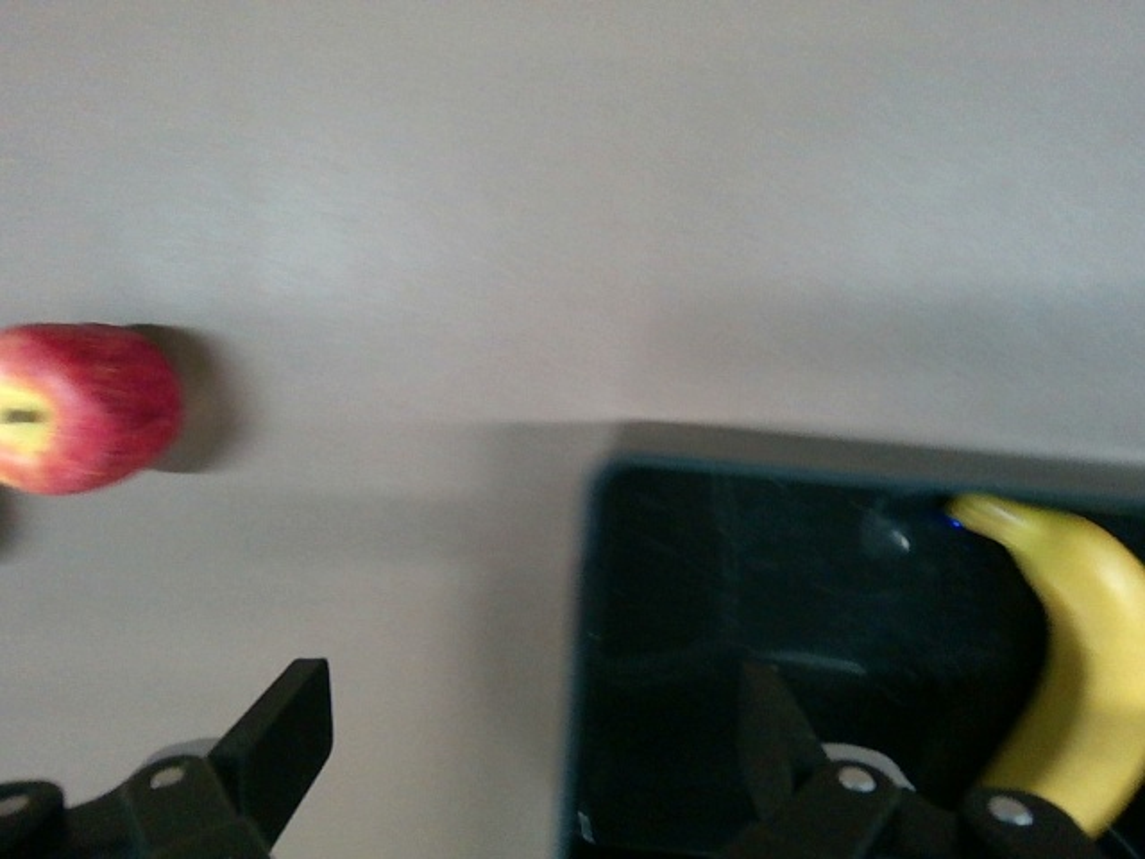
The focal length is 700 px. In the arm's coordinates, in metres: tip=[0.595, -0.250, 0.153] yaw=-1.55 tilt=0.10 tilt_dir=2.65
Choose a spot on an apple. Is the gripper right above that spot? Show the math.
Apple: pixel (90, 392)
Where the gripper would land: (573, 512)
Gap right in the image: about -0.179 m
Gap up in the image: about 0.064 m
Image right, in the arm's axes = (cos(yaw), sin(yaw)) = (cos(-1.55), sin(-1.55)) = (0.021, -1.000)
Image up, in the arm's axes = (-sin(yaw), cos(yaw)) = (1.000, 0.021)
Move = gap right * image right + gap up * image up = -0.179 * (0.021, -1.000) + 0.064 * (1.000, 0.021) = (0.060, 0.180) m
New position = tip + move = (0.595, -0.250) + (0.060, 0.180) = (0.655, -0.070) m
Distance to move = sqrt(0.060^2 + 0.180^2) = 0.190 m
Lined up (within 0.02 m)? 0.190 >= 0.02, so no
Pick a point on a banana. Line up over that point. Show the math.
Banana: pixel (1076, 747)
Where the gripper would land: (573, 512)
Gap right in the image: about 0.206 m
Gap up in the image: about -0.087 m
Image right, in the arm's axes = (cos(yaw), sin(yaw)) = (cos(-1.55), sin(-1.55)) = (0.021, -1.000)
Image up, in the arm's axes = (-sin(yaw), cos(yaw)) = (1.000, 0.021)
Move = gap right * image right + gap up * image up = 0.206 * (0.021, -1.000) + (-0.087) * (1.000, 0.021) = (-0.083, -0.208) m
New position = tip + move = (0.595, -0.250) + (-0.083, -0.208) = (0.512, -0.458) m
Distance to move = sqrt((-0.083)^2 + (-0.208)^2) = 0.224 m
Already lined up (within 0.02 m)? 0.224 >= 0.02, so no
